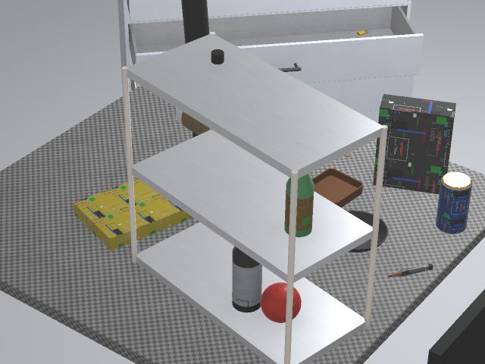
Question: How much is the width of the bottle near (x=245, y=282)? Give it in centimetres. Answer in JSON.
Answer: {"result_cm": 6}

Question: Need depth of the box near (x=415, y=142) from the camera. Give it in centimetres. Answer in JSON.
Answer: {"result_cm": 269}

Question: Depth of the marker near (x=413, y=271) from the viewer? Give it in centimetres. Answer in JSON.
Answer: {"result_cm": 251}

